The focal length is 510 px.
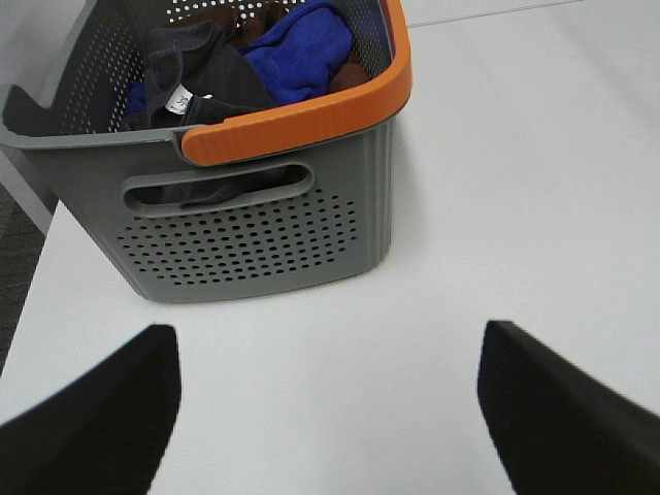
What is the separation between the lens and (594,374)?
0.366 meters

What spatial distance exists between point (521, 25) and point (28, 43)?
24.27 inches

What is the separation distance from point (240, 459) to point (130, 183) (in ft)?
0.657

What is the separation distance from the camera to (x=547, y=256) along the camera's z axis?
1.427ft

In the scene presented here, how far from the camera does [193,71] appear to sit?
1.646 feet

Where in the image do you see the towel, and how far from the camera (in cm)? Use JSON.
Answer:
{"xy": [197, 72], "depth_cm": 50.5}

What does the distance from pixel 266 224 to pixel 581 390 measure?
0.947 ft

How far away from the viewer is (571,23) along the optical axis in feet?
2.192

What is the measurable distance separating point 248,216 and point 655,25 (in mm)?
605

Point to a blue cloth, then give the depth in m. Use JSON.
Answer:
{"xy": [304, 46], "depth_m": 0.527}

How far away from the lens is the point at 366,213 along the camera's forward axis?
379 millimetres

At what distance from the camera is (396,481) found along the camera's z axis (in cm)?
33.3

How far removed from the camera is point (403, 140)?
0.551 metres

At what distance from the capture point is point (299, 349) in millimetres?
402

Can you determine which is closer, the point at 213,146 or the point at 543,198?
the point at 213,146

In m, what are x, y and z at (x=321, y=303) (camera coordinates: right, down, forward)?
(-0.006, 0.066, 0.427)

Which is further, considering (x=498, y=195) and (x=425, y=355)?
(x=498, y=195)

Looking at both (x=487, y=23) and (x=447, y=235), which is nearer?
(x=447, y=235)

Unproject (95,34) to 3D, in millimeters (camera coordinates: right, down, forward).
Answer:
(-218, -178, 481)
